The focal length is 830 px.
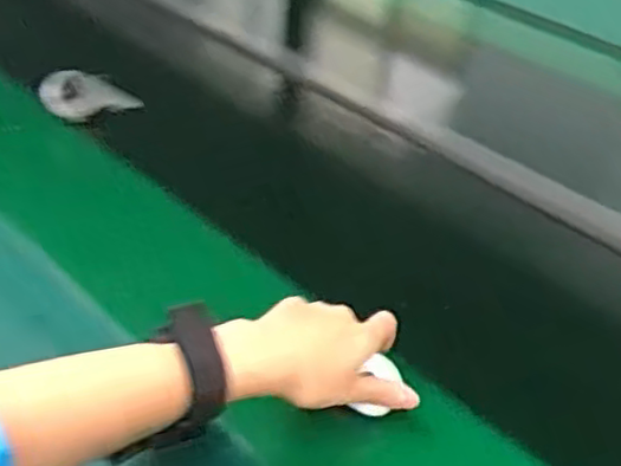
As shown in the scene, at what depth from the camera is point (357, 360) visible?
19.97 inches

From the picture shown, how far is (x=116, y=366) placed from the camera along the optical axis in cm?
41.6

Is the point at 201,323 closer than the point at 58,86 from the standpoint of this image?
Yes

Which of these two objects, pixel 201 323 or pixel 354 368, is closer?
pixel 201 323

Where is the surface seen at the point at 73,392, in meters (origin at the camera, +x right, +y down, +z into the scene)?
(-0.113, 0.076, 0.399)

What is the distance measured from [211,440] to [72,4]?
5.571ft

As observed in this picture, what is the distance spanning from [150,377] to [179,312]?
3.9cm

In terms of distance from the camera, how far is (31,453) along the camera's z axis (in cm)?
38.3

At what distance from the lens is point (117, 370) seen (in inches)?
16.32

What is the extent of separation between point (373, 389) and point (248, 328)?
0.093 metres

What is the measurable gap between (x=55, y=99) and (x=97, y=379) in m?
0.508

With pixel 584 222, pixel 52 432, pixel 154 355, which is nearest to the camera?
pixel 52 432

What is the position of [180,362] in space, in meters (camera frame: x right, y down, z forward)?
(-0.066, 0.066, 0.424)

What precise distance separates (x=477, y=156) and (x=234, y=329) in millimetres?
462

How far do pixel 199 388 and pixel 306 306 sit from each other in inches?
4.47

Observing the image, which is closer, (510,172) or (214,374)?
(214,374)

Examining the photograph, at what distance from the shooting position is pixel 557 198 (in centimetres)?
79.8

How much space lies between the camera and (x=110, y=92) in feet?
2.893

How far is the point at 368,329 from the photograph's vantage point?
521 mm

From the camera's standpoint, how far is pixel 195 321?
43.5 centimetres

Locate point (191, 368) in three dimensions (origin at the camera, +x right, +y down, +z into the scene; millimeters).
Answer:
(-61, 70, 427)

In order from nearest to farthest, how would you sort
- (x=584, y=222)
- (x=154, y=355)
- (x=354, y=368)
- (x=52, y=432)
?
1. (x=52, y=432)
2. (x=154, y=355)
3. (x=354, y=368)
4. (x=584, y=222)

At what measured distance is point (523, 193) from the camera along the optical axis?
82.2 centimetres
